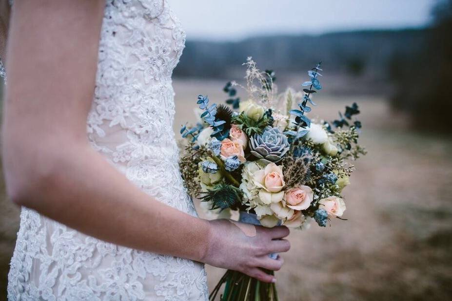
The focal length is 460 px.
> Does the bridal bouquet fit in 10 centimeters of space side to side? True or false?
false
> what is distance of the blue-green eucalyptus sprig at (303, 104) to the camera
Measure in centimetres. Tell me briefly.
Its depth is about 63.1 centimeters.
